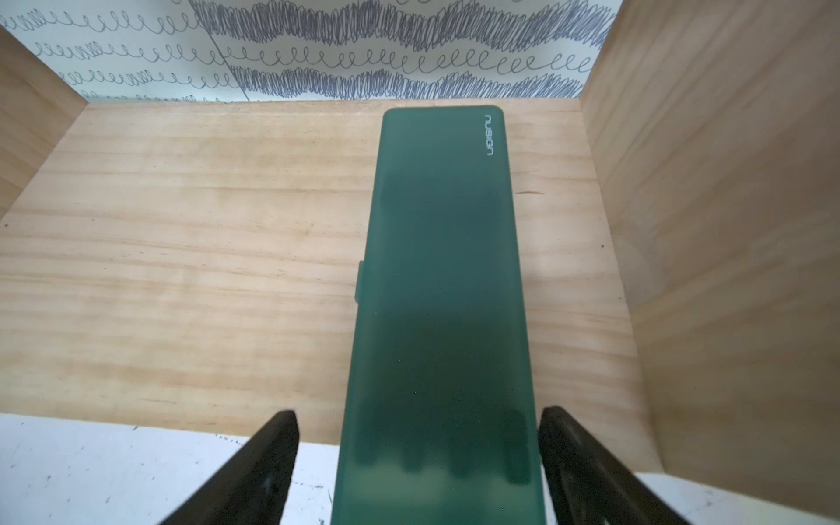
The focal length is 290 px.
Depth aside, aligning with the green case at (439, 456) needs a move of 0.008 m right and 0.016 m down.
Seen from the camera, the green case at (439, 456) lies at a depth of 0.102 m.
